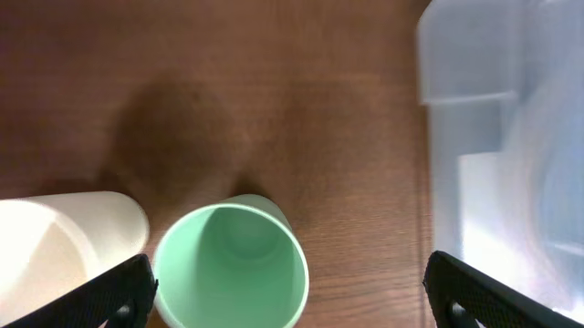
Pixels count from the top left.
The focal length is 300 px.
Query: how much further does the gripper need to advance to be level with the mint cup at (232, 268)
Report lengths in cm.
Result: 9.0
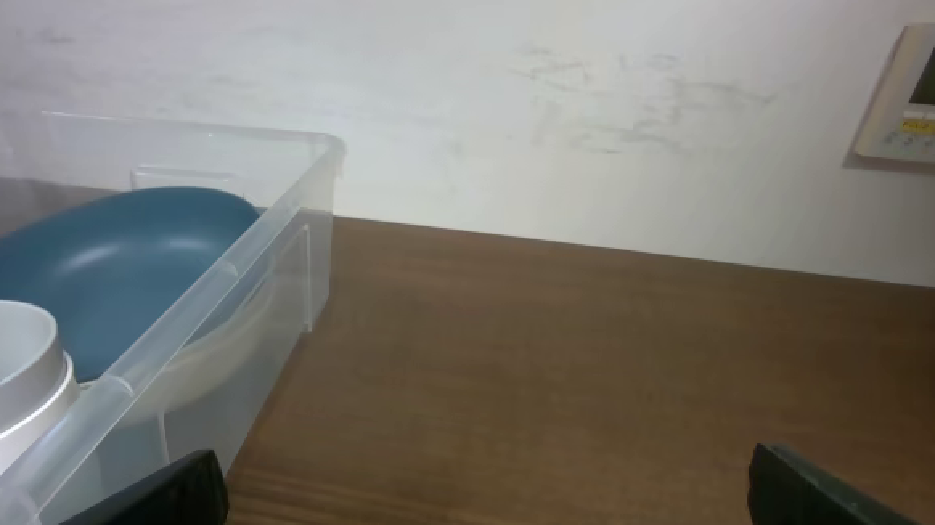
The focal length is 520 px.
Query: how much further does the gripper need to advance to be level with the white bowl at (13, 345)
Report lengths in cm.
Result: 9.4
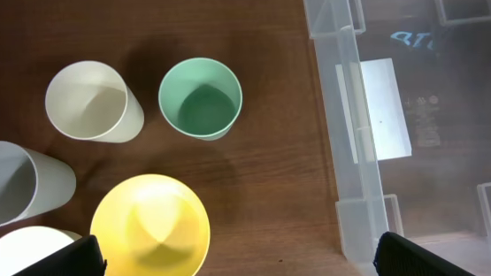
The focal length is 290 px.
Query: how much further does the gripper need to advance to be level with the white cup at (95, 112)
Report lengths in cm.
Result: 24.5
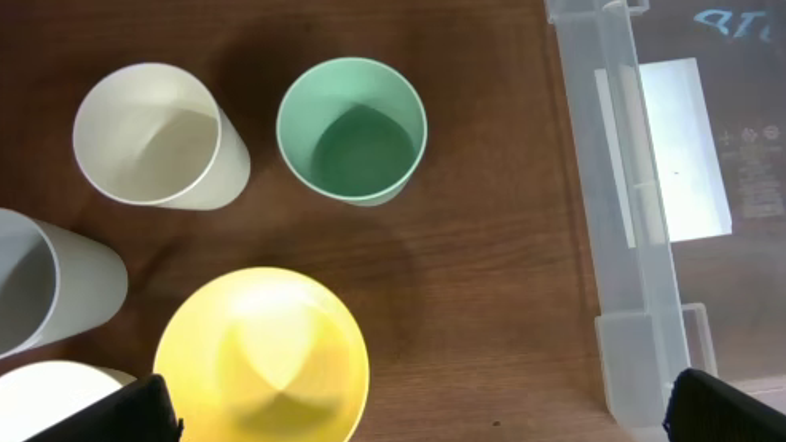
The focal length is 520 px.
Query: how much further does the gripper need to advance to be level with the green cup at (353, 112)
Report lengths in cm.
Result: 26.0
